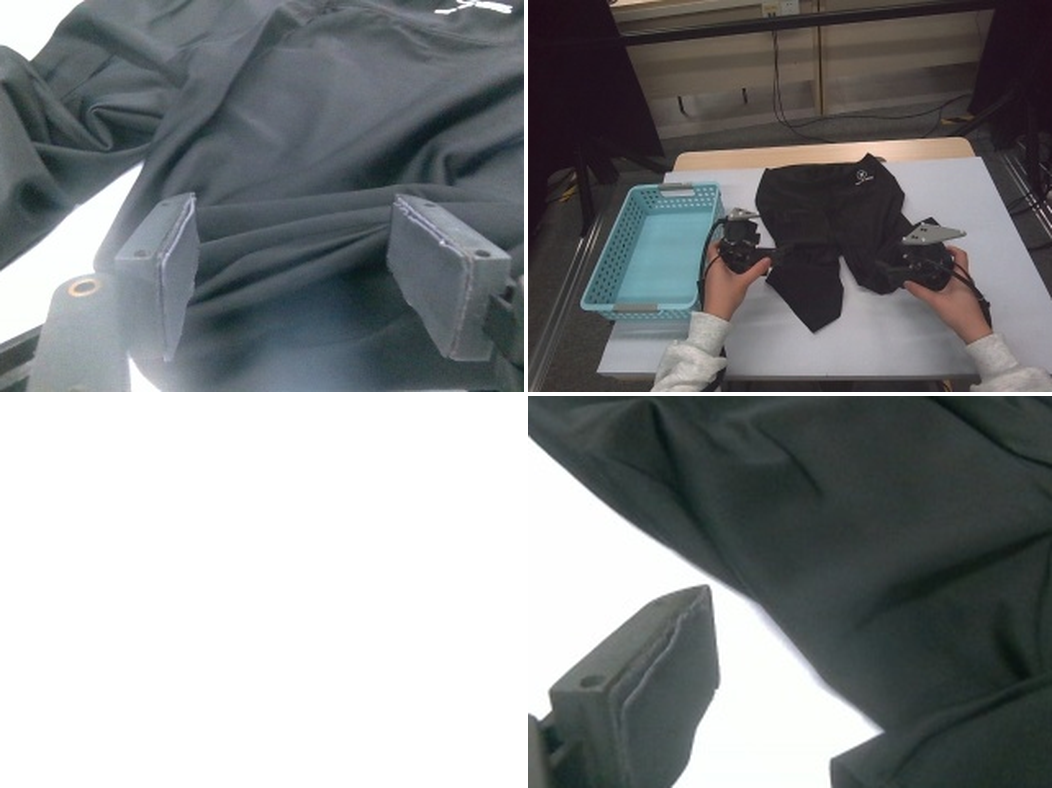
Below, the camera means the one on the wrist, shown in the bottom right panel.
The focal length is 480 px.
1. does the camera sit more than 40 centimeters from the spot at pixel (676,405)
No.
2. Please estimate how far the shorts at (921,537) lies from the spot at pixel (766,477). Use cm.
7 centimeters.
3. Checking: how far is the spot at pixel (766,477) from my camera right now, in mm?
197 millimeters.
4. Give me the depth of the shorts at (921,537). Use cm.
19 centimeters.
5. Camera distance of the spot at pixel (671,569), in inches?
7 inches.
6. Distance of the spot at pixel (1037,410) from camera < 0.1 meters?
No.
